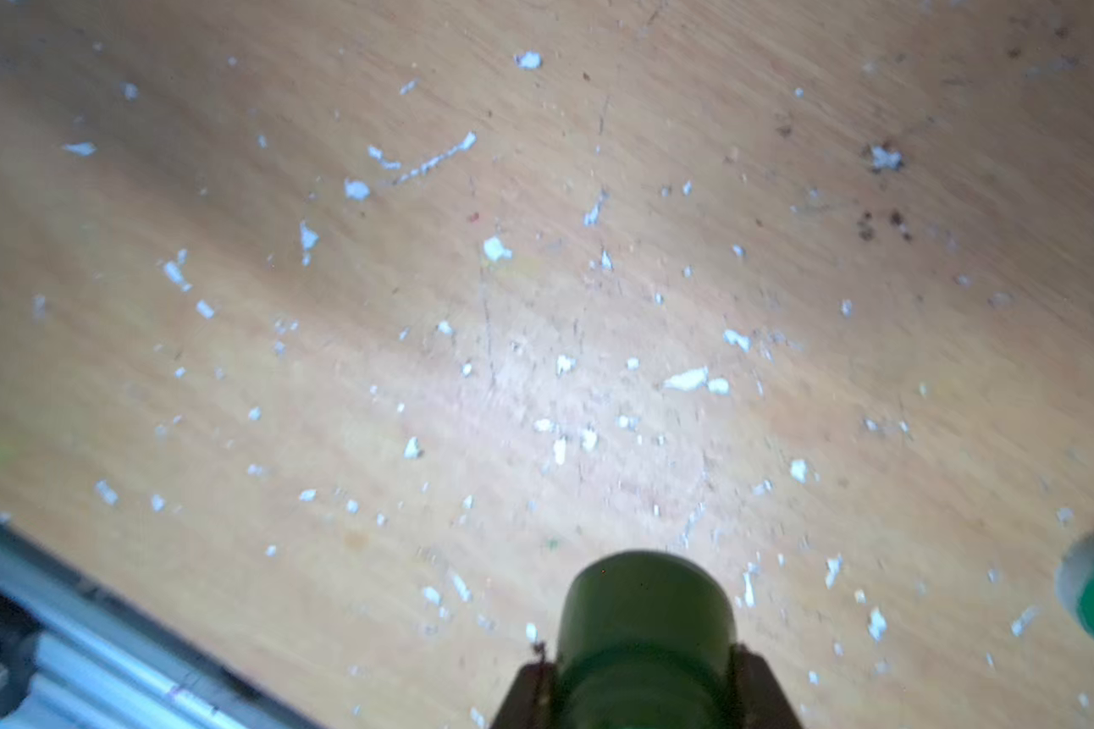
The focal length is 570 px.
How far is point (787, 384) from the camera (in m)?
0.18
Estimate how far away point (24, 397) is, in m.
0.24
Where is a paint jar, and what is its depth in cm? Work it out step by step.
Position in the image: (644, 635)
Edge pixels: (554, 710), (733, 721)
Span in the image = sqrt((733 - 554)**2 + (721 - 710)**2) = 179 px
Physical span ~ 2.4 cm
Depth = focal length * physical span / span in the image = 570 * 2.4 / 179 = 7.6 cm
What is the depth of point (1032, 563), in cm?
18.0
